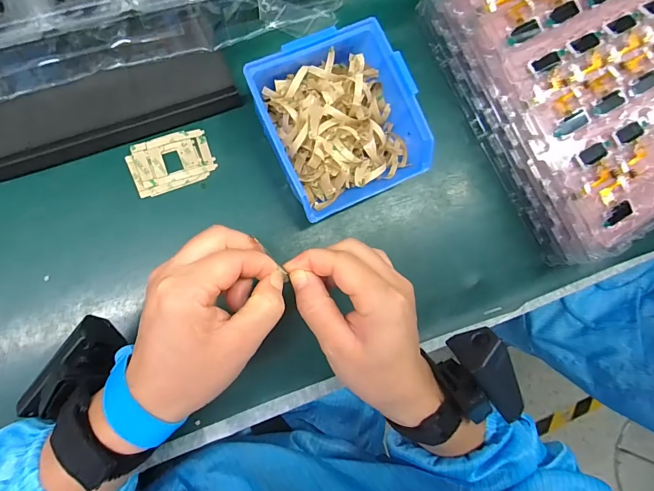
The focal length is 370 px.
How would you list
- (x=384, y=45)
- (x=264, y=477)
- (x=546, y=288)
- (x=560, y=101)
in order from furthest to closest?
(x=546, y=288), (x=560, y=101), (x=384, y=45), (x=264, y=477)

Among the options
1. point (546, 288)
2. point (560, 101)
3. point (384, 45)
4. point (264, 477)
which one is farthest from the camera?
point (546, 288)

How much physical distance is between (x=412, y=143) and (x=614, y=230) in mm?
202

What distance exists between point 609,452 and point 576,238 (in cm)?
116.3

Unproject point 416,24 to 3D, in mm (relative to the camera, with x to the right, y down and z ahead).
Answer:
(93, -228, 389)

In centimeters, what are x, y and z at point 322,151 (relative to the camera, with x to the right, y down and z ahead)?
(-0.4, -7.8, 31.2)

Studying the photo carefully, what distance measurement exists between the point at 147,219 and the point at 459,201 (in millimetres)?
302

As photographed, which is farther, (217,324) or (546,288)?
(546,288)

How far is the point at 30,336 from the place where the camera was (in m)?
0.306

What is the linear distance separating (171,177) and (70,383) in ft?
0.611

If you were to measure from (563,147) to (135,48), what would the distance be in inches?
14.94

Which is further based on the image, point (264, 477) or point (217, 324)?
point (264, 477)

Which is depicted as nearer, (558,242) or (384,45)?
(384,45)

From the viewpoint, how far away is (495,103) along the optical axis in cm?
34.9

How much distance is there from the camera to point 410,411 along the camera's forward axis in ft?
0.772

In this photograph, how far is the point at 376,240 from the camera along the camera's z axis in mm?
364

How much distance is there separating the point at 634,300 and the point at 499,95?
44.9 centimetres

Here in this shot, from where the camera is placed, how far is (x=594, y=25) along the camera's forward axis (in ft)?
1.153

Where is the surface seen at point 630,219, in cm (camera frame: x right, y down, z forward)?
(28.0, -2.4, 34.9)

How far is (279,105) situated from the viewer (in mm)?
316

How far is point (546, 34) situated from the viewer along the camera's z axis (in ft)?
1.123

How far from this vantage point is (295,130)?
0.311 metres

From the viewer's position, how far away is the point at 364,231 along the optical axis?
364 mm
